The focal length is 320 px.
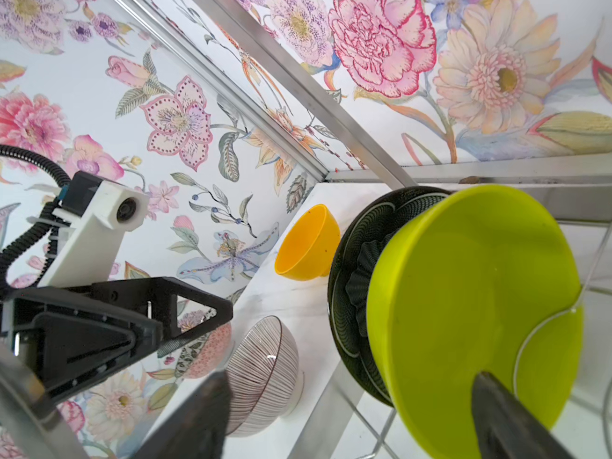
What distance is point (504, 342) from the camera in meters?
0.16

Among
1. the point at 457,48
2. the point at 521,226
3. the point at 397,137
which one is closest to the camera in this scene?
the point at 521,226

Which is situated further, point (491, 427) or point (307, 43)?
point (307, 43)

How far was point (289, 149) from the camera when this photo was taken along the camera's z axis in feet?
2.48

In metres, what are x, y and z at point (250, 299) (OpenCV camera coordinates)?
(-0.106, 0.129, 0.656)

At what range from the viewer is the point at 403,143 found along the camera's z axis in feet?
1.45

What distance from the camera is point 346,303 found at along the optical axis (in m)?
0.16

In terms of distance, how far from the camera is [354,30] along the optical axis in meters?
0.33

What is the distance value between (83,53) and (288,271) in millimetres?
581

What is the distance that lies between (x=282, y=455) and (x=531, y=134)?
37.9 cm

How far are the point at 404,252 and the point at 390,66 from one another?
0.949 ft

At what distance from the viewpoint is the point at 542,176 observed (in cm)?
26.4

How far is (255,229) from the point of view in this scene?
78.2 cm

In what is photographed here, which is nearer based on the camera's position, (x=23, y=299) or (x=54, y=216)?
(x=23, y=299)

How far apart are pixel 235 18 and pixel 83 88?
61.5 centimetres

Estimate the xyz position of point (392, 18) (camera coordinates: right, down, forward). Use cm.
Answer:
(8.4, -19.0, 28.2)

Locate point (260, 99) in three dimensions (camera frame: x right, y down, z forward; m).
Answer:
(-0.094, -0.264, 0.680)

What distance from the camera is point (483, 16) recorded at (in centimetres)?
22.0

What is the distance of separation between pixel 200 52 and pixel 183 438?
0.73 m

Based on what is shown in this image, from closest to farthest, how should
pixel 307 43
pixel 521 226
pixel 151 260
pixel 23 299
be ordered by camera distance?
1. pixel 521 226
2. pixel 23 299
3. pixel 307 43
4. pixel 151 260

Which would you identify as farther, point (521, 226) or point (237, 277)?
point (237, 277)

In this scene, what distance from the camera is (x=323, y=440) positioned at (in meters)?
0.22
